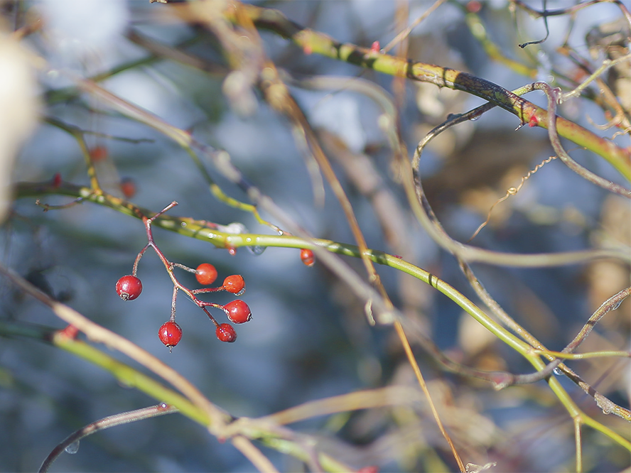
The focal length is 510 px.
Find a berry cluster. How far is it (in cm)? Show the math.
Location: (203, 278)
Edge pixels: (135, 263), (247, 321)
Apparent size = sqrt((247 - 135)**2 + (321 - 263)**2) = 126 px
Actual size ~ 3.6 cm
Depth = focal length * actual size / apparent size = 510 * 3.6 / 126 = 14.6 cm
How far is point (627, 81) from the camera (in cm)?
16.6
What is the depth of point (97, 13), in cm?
19.6
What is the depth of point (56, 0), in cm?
18.4
